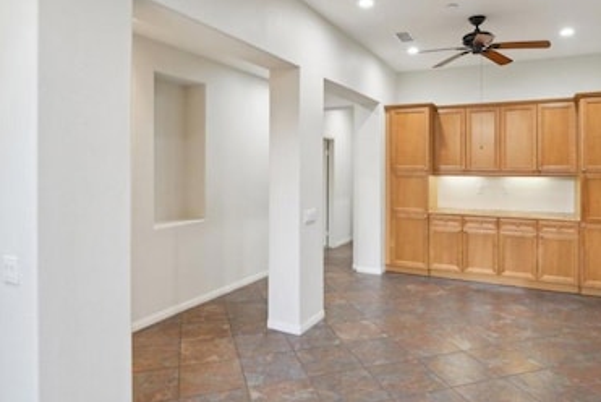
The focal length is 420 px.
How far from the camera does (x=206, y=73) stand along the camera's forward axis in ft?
16.0

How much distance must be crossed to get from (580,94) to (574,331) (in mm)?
2804

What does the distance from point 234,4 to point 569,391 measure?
3594mm

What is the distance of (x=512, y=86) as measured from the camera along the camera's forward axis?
566 centimetres

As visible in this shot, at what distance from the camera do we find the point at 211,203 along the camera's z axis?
511 centimetres

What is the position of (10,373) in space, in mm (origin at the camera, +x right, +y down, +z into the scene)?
(-1283, 756, 2070)

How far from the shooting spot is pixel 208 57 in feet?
16.0

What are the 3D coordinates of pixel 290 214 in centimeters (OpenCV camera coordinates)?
(-7, 11, 390)

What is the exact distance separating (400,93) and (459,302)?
10.8ft

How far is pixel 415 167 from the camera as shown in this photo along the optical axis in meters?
5.91

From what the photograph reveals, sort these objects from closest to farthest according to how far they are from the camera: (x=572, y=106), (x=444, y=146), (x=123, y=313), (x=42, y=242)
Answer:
(x=42, y=242), (x=123, y=313), (x=572, y=106), (x=444, y=146)

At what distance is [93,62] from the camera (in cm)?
208

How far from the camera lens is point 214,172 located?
16.9 feet

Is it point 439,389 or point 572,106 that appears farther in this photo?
point 572,106

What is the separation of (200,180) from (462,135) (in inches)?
142

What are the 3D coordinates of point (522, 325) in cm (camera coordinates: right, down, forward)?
(223, 122, 415)

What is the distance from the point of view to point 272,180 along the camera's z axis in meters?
3.98

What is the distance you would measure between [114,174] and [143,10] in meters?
1.01

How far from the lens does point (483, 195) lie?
20.0ft

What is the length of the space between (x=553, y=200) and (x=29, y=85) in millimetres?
6014

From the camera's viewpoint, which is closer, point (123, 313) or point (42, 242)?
point (42, 242)

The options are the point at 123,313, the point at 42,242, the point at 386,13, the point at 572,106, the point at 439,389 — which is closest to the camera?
the point at 42,242

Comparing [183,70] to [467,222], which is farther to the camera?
[467,222]
